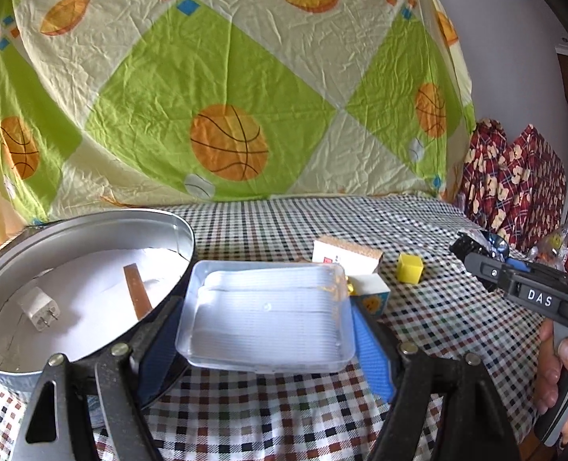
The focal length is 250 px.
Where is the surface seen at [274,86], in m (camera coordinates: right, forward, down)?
(-0.014, 0.423, -0.287)

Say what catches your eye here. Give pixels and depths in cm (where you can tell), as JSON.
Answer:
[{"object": "white plug adapter", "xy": [39, 308]}, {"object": "yellow cube", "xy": [410, 267], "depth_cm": 26.3}, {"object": "brown strip", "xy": [137, 291], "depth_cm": 18.4}, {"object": "round metal tin", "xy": [176, 233], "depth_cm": 26.6}, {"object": "clear plastic box", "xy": [268, 318]}, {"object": "checked cloth", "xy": [271, 413], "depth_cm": 12.5}]

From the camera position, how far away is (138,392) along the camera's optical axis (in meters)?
0.053

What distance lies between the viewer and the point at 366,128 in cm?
51.4

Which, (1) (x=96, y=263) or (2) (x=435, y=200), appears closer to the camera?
(1) (x=96, y=263)

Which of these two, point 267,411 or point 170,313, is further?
point 267,411

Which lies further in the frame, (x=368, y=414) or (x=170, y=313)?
(x=368, y=414)

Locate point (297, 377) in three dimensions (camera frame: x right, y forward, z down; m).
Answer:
(0.012, 0.154, 0.107)

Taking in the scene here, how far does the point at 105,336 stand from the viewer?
6.14 inches

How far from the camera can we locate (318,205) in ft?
1.716

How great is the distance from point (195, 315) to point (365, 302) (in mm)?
158

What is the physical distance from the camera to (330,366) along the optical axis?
89mm

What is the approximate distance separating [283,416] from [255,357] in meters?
0.077

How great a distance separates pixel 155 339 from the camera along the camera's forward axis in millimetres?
75

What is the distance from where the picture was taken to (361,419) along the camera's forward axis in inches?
4.70

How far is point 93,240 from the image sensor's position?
0.266 meters

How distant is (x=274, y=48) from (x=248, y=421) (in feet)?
1.829

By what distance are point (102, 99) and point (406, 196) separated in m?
0.747
